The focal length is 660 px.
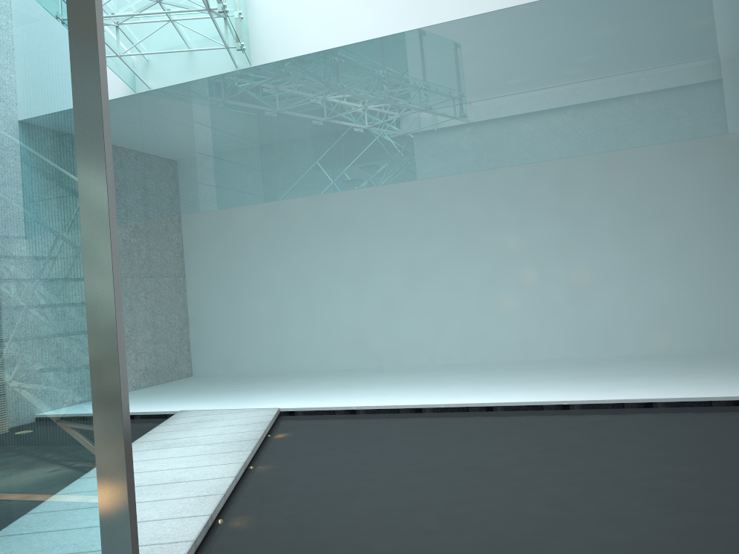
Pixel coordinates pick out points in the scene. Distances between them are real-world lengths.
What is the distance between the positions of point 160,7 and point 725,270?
5.26m

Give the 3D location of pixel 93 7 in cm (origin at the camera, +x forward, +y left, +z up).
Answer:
(175, 74, 72)

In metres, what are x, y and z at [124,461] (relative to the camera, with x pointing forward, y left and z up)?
(1.72, 0.63, -0.48)

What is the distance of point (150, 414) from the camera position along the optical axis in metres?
5.45

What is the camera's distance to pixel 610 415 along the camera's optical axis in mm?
4009

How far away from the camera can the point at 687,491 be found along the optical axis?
2.53 m

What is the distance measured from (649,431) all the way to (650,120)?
1.92m

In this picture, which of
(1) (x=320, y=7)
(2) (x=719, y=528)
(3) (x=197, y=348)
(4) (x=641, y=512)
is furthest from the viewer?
(3) (x=197, y=348)

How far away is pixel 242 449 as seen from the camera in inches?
146

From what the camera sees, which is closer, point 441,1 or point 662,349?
point 441,1

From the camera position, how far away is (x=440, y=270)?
694 cm

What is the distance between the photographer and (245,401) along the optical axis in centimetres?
552

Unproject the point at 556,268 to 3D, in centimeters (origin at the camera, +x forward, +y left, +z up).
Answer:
(653, -185, 8)

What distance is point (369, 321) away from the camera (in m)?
7.23

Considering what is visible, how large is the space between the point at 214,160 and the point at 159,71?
3.10ft

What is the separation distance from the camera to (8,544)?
187 centimetres

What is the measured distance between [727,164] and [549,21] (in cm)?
275

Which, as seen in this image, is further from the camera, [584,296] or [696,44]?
[584,296]

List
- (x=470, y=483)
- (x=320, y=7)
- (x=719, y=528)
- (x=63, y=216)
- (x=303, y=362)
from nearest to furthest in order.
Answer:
(x=63, y=216), (x=719, y=528), (x=470, y=483), (x=320, y=7), (x=303, y=362)

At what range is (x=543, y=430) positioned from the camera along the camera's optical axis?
3.76 metres

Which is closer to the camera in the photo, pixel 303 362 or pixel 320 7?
pixel 320 7

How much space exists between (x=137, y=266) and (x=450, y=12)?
4507 millimetres

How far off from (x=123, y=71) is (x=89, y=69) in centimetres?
379
